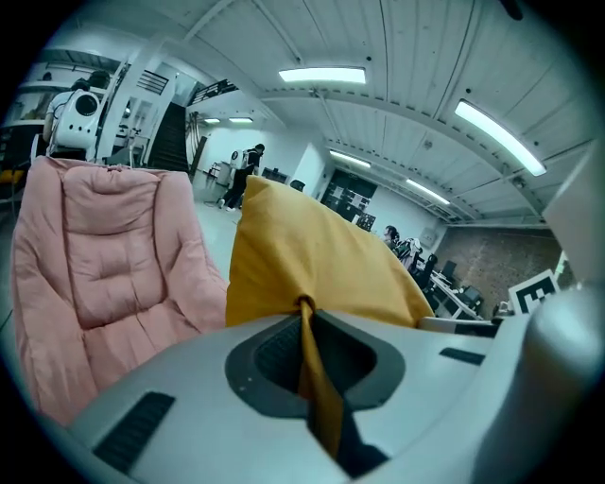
Given 2 metres, is the point at (314,155) nearer the camera than that? Reply YES or NO.
NO
Please report the distance between the lens and the point at (234,146). Tell me briefly.
Depth: 3.82 metres.
Assess if the point at (220,181) is at a larger distance from the camera than the point at (376,142). Reply YES or NO.
YES
How much more distant from the viewpoint is the point at (290,149) than the point at (216,325)? Tell me briefly.
I'd say 3.03 metres.
what's the real distance the point at (290,149) to the point at (314,155)
Tell me briefly.
The distance is about 0.69 metres.
